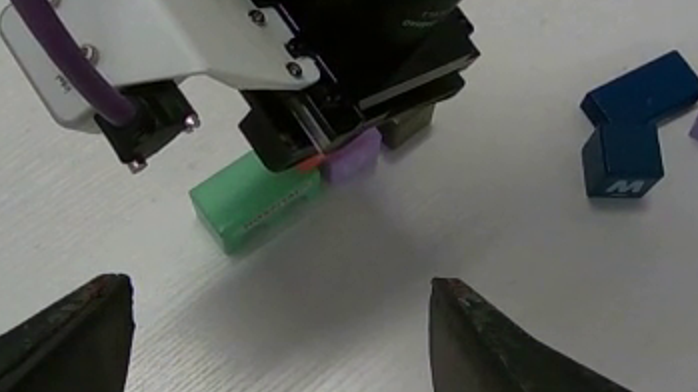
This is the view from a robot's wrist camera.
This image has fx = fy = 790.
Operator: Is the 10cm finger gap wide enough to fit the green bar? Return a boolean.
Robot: true
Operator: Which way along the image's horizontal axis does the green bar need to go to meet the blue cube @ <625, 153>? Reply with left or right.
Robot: right
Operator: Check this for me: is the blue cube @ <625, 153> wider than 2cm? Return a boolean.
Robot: true
